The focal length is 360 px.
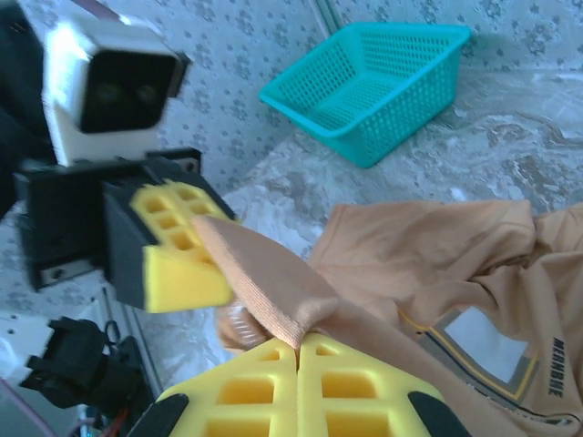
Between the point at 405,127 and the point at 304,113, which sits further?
the point at 304,113

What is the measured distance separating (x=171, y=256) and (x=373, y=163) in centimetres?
47.1

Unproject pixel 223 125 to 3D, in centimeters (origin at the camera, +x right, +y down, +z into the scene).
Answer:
(-15.0, -20.3, 77.0)

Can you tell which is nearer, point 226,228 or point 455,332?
point 226,228

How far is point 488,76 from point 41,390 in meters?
0.762

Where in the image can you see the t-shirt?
(429, 255)

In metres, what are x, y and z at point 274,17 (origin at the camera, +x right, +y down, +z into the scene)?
(-0.038, -0.428, 0.751)

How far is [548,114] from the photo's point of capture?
46.4 cm

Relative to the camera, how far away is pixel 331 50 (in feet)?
2.490

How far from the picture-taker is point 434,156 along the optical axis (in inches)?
20.40

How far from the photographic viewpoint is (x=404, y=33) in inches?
24.22

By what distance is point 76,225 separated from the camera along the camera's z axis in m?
0.170

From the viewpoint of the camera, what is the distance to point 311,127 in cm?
53.3

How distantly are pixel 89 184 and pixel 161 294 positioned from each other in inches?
2.51

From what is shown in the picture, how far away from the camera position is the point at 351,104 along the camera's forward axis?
2.401ft

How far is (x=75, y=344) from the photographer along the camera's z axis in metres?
0.424

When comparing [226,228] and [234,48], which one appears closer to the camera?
[226,228]

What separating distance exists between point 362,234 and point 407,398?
1.400 ft
